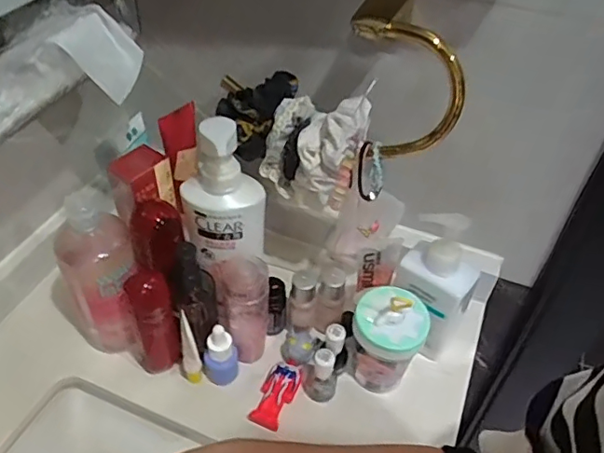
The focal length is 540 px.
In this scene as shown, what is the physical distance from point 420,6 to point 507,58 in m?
0.09

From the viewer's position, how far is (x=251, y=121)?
48.1cm

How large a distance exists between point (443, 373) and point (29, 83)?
18.85 inches

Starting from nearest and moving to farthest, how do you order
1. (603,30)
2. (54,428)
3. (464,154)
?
(603,30) → (54,428) → (464,154)

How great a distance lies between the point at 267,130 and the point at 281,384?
0.812 ft

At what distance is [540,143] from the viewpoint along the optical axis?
0.59 metres

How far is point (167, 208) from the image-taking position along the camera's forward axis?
50.0cm

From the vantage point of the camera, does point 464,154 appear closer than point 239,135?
No

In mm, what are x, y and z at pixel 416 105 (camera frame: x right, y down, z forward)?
(116, -123, 557)

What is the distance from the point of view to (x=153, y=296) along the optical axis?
484mm

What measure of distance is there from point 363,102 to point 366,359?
0.784 ft

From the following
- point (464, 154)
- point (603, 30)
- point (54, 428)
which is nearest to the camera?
point (603, 30)

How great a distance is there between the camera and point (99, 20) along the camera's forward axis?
1.547 ft

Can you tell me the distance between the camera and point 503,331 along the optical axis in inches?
27.75

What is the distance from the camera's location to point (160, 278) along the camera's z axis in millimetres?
483

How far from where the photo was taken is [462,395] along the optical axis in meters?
0.56

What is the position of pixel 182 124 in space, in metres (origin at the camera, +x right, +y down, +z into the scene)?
(-0.138, -0.118, 0.622)

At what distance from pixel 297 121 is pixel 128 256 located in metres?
0.20

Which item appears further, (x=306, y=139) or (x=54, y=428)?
(x=54, y=428)

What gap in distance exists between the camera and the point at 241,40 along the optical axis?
563 mm

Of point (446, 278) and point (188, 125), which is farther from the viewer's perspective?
point (188, 125)

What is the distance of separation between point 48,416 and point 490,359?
551 millimetres

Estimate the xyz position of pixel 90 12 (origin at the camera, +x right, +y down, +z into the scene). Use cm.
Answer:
(-18.4, -18.6, 46.6)
